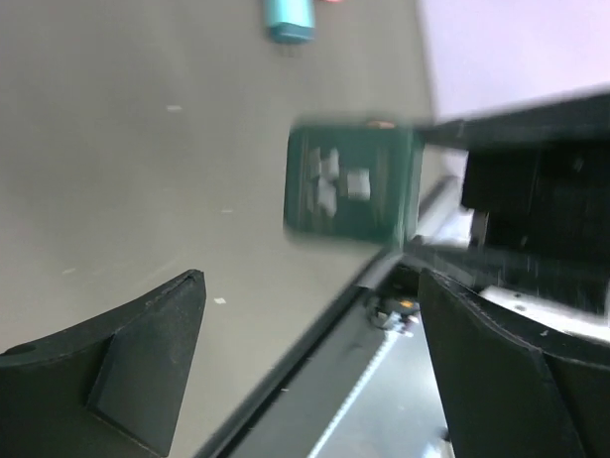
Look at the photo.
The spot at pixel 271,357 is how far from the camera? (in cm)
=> ~45.1 cm.
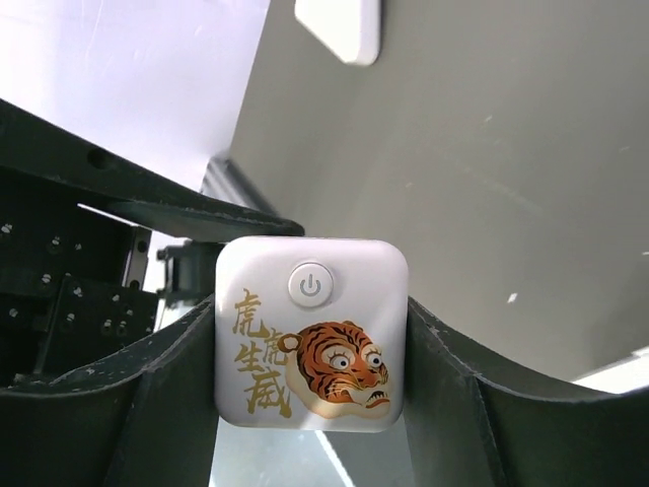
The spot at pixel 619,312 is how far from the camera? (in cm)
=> ~24.7 cm.
